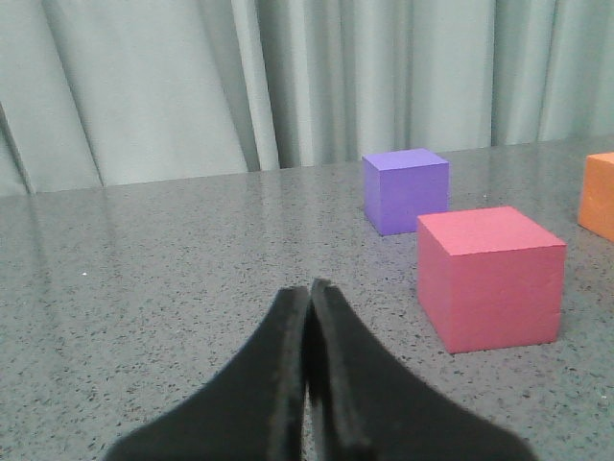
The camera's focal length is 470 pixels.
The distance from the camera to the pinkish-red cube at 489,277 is 24.1 centimetres.
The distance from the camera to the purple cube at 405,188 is 39.8 centimetres.
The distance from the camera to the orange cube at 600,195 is 36.9 centimetres.
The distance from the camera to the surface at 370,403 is 6.7 centimetres.
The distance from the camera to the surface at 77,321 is 31.8 centimetres.
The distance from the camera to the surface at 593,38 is 65.4 centimetres.
